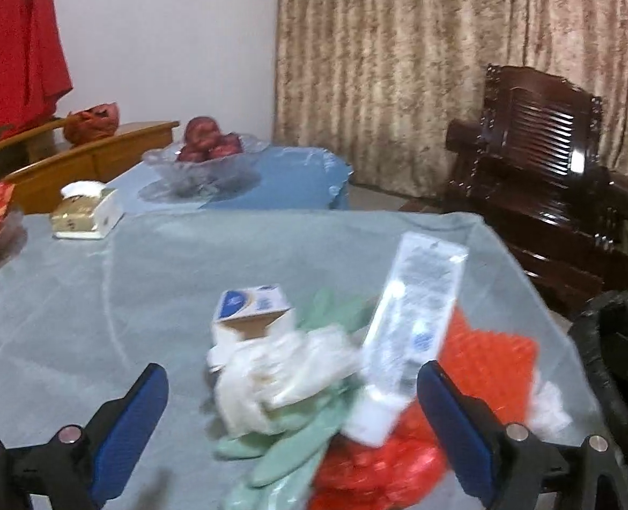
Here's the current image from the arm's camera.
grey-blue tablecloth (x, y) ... <23, 337>
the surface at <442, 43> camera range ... 1.601 metres.
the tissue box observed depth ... 0.425 metres.
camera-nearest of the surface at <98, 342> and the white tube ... The white tube.
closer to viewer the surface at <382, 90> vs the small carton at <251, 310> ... The small carton at <251, 310>.
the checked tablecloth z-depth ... Not visible.
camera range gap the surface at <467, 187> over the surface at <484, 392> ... 1.029 metres.
